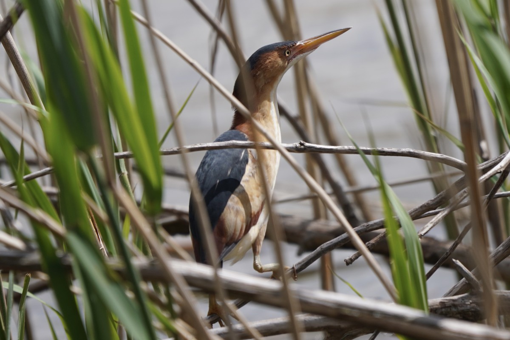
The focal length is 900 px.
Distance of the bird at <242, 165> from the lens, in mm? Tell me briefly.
Close to 730 millimetres.

